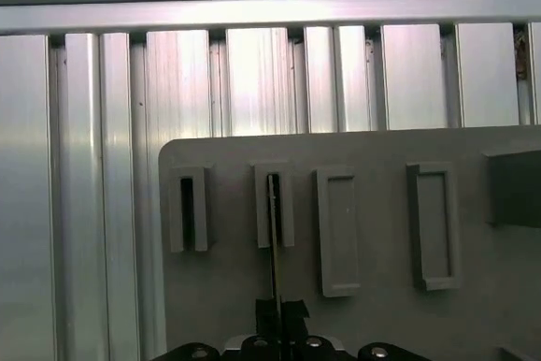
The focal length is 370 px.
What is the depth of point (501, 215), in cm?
17.6
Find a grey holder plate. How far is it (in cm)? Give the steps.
Position in the image: (461, 292)
Edge pixels: (357, 133), (357, 350)
Apparent size = 350 - 133 = 217 px
True size: about 10.5 cm
Depth = focal length * true size / apparent size = 370 * 10.5 / 217 = 17.9 cm
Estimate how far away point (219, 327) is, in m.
0.175
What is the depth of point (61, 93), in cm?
18.8
